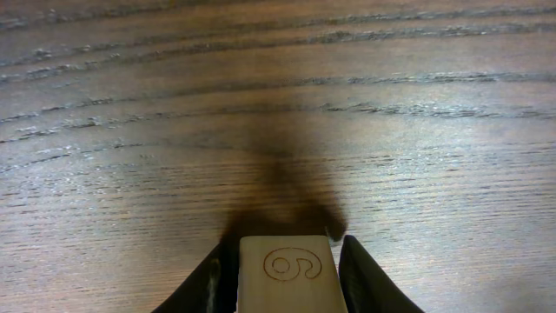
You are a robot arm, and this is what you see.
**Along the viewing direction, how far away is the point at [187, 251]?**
10 cm, roughly.

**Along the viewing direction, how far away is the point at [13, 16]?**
5 cm, roughly.

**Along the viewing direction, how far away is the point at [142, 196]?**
8 cm, roughly.

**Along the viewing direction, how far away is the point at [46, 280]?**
10 cm, roughly.

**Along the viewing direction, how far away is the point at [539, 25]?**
6 cm, roughly.

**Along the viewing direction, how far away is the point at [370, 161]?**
8 cm, roughly.

